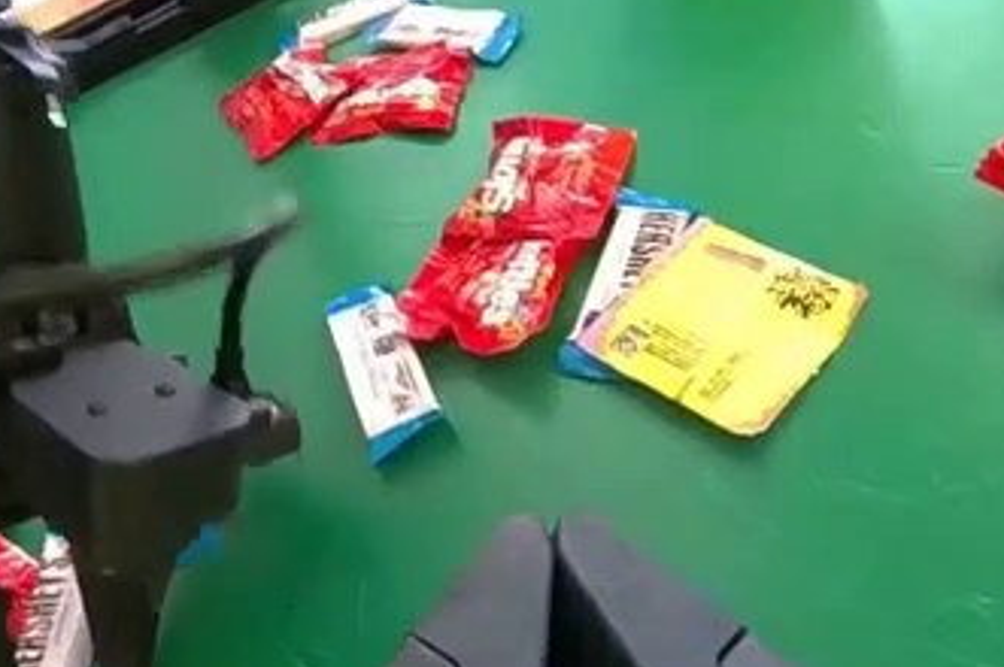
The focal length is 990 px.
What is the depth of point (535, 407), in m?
0.37
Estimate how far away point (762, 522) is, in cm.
31.0
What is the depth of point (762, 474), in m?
0.32
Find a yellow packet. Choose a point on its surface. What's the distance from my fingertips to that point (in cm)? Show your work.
Where the fingertips would meet: at (556, 552), depth ≈ 10.9 cm
Yellow packet: at (729, 325), depth ≈ 35.1 cm
Forward = object depth - fingertip depth = 35.1 - 10.9 = 24.2 cm
Right of the fingertips ≈ 8.5 cm
Down from the fingertips ≈ -3.9 cm
Total distance = √(forward² + right² + down²) = √(24.2² + 8.5² + (-3.9)²) = 25.9 cm
